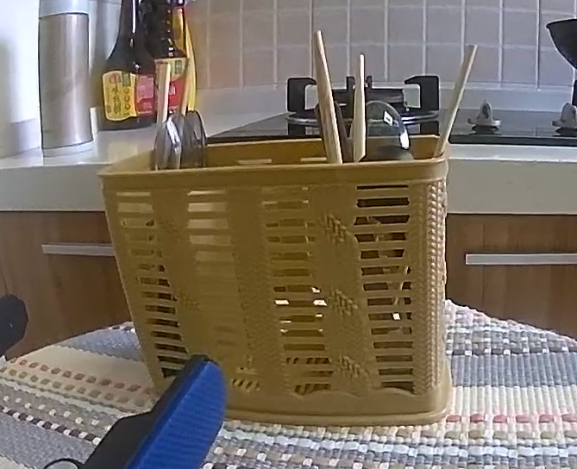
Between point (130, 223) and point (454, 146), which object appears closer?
point (130, 223)

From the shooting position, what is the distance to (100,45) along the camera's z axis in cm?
89.3

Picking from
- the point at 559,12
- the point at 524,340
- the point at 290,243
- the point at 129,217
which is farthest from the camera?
the point at 559,12

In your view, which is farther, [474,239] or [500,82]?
[500,82]

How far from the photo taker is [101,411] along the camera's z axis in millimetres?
320

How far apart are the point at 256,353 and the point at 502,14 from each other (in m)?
0.891

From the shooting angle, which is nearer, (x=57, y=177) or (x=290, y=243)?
(x=290, y=243)

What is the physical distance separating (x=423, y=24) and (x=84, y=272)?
753mm

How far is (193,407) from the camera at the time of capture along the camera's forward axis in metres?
0.099

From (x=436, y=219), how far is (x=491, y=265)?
25.9 cm

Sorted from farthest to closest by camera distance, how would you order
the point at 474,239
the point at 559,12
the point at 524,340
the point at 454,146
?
the point at 559,12
the point at 454,146
the point at 474,239
the point at 524,340

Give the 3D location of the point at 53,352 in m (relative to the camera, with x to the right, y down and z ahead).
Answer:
(-0.195, 0.092, 0.395)

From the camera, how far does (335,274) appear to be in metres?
0.254

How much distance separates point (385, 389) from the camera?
0.273 m

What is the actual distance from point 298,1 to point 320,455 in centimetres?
93.4

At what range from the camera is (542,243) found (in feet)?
1.461

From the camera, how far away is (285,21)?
101.6 cm

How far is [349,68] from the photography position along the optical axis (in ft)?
3.315

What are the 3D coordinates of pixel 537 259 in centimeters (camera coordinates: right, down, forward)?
(22.6, 2.4, 44.8)

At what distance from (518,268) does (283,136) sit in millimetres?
302

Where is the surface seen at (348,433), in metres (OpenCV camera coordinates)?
(0.028, 0.108, 0.276)

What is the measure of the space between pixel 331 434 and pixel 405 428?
4.1 centimetres

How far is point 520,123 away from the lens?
24.70 inches
